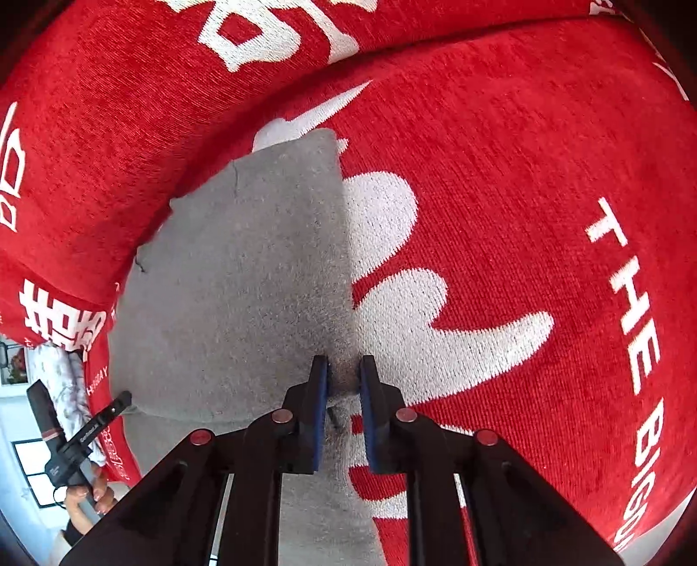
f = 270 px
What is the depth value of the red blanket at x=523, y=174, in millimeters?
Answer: 104mm
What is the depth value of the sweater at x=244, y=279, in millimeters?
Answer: 148mm
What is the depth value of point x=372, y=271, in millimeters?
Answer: 132mm
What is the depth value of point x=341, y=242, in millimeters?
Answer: 130mm
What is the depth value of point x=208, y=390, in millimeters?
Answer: 150mm
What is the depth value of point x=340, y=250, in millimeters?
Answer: 129mm
